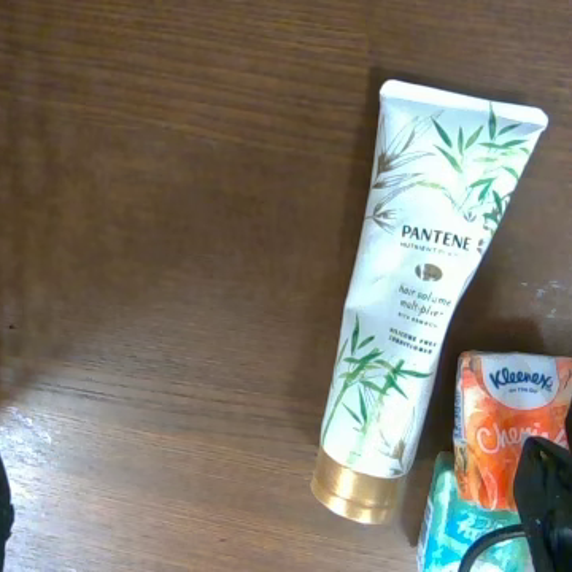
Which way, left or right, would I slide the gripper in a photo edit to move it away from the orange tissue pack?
Left
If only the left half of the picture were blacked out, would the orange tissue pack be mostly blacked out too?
No
